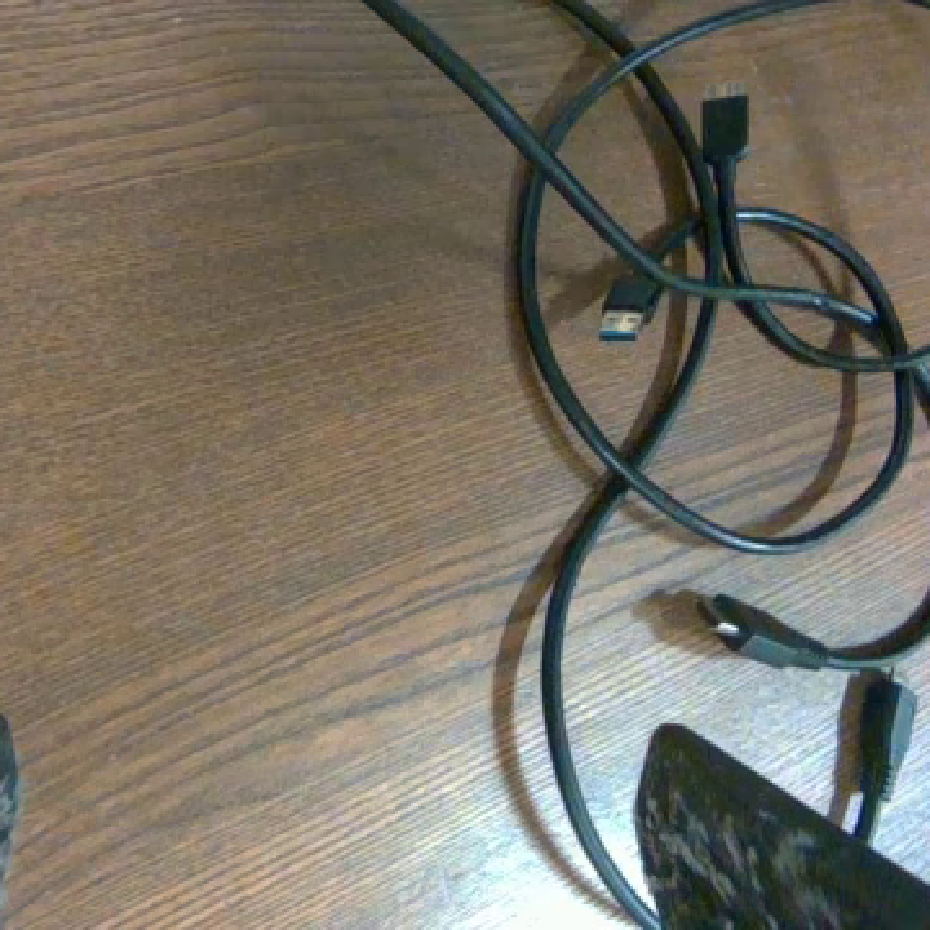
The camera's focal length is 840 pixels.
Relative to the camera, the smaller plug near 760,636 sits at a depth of 26.8 cm.
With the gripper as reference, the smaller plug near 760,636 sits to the right.
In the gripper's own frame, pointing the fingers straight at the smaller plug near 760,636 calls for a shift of 13.4 cm right and 9.5 cm down.
